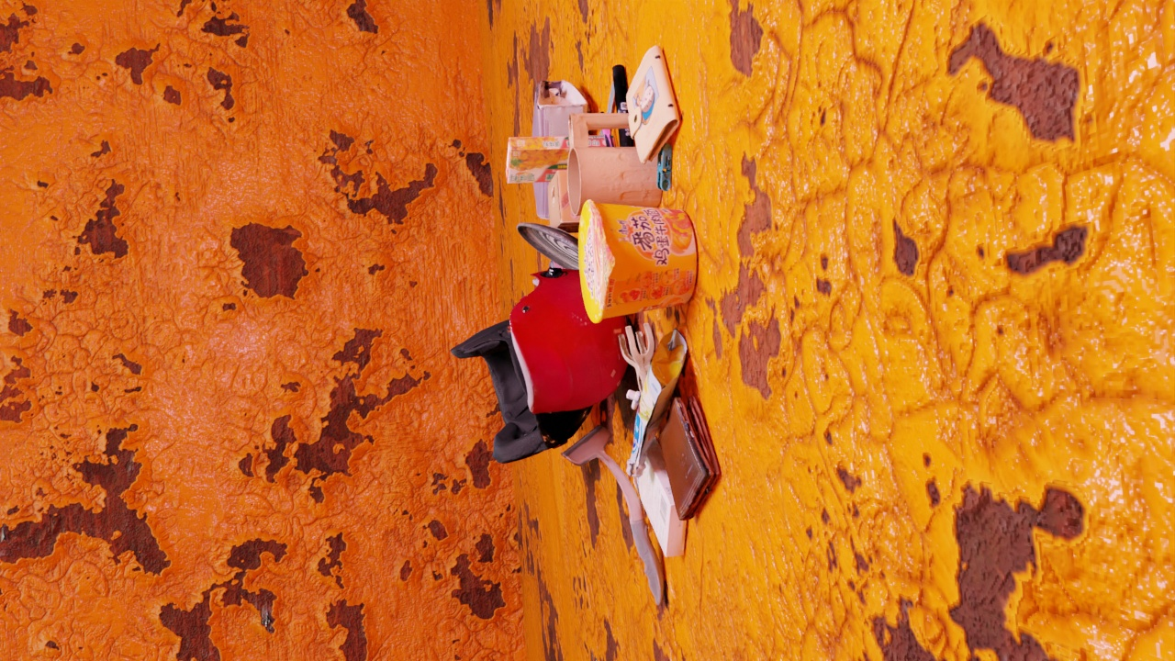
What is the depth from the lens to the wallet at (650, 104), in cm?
98.4
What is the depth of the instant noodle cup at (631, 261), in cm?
95.0
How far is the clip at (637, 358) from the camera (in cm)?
110.4
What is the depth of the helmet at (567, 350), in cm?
121.6
